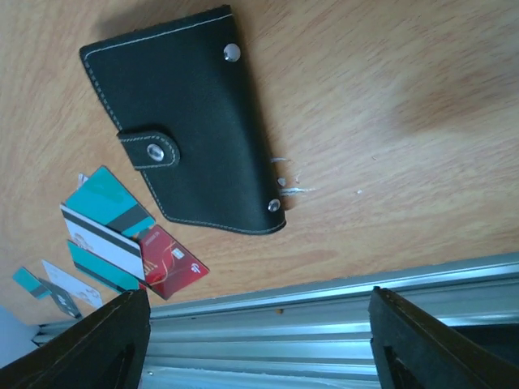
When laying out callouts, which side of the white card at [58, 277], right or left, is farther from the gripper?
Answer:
Left
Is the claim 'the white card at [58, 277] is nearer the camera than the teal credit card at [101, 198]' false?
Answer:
Yes
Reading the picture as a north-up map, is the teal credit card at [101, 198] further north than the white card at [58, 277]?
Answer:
Yes
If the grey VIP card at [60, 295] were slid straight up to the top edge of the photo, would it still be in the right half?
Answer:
No
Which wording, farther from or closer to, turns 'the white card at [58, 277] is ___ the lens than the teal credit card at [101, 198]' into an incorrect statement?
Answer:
Closer to
